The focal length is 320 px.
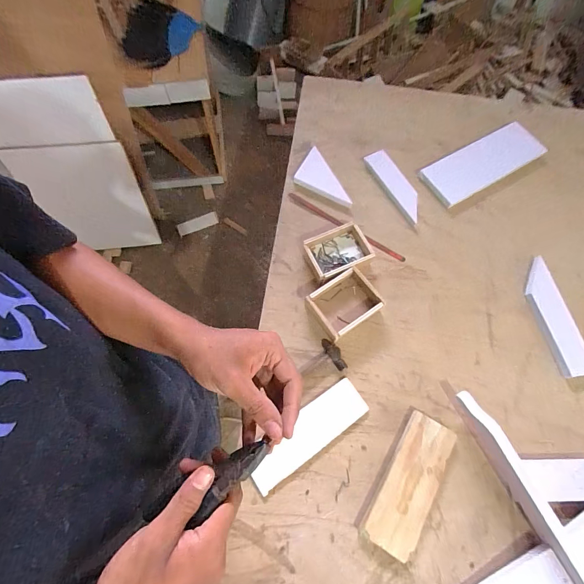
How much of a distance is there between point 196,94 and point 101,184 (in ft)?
1.82

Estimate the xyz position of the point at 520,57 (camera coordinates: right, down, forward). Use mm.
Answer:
(1278, -1309, 1773)

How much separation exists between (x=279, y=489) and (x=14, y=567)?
15.91 inches

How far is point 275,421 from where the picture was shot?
0.28 m

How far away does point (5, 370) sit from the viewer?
217mm

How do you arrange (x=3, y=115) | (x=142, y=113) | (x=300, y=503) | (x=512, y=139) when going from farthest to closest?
(x=142, y=113)
(x=3, y=115)
(x=512, y=139)
(x=300, y=503)

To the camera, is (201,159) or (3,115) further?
(201,159)

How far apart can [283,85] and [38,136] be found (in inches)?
44.60

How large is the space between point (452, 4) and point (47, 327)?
2254 millimetres

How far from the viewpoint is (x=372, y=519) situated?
528 millimetres

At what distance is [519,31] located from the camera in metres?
1.79

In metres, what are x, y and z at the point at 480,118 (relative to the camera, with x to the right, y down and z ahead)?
(0.477, -0.437, 0.803)

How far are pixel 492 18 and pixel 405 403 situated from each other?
220.2 cm

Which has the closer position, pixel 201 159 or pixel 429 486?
pixel 429 486

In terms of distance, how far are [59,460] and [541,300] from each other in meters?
0.83

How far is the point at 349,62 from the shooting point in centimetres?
177.8

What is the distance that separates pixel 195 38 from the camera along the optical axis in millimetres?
1280

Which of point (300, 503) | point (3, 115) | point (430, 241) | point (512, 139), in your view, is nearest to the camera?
point (300, 503)

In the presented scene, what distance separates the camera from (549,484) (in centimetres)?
54.9

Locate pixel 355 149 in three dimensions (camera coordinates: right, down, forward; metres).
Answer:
(0.158, -0.356, 0.793)

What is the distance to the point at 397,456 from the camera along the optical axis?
0.56m

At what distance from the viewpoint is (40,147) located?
1198 mm
